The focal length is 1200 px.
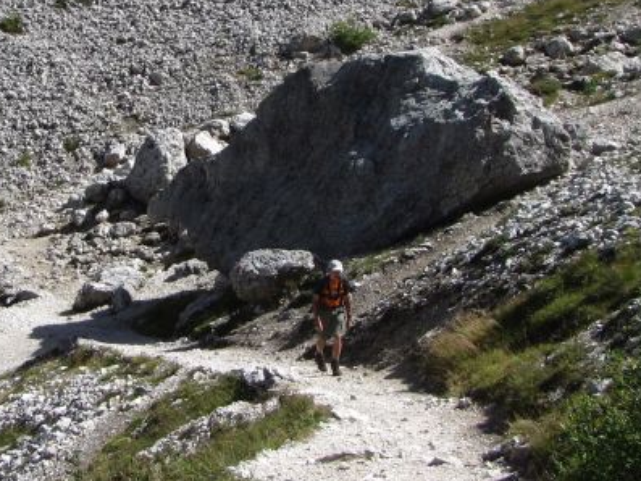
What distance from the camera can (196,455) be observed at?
21.5 m

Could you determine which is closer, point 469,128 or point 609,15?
point 469,128

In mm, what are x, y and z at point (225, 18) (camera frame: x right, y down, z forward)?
(-4794, -11145, 59915)

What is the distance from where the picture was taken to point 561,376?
70.8 feet

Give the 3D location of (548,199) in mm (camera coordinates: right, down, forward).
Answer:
(5766, -1097, 32247)

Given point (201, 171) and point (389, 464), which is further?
point (201, 171)

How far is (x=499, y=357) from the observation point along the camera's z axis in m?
24.4

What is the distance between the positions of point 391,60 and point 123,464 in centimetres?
1775

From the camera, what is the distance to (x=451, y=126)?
3430 cm

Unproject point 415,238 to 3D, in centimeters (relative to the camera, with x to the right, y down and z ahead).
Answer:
(255, -9, 3402)

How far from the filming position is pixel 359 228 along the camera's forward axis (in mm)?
35243

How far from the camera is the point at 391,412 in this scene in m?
23.9

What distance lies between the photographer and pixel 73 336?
37.6 meters

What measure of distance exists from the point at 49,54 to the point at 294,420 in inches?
1580

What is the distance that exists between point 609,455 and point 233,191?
25252 millimetres

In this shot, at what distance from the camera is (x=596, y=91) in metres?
44.6

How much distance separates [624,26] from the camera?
50.3m

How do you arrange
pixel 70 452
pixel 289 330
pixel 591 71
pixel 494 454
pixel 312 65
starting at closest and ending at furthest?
pixel 494 454, pixel 70 452, pixel 289 330, pixel 312 65, pixel 591 71

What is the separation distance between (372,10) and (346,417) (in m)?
39.8

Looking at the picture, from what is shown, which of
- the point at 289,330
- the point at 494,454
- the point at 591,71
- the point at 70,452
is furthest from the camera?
the point at 591,71

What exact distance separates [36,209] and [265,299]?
68.5 feet

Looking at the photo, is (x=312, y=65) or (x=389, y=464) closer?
(x=389, y=464)

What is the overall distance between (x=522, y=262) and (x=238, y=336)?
868cm
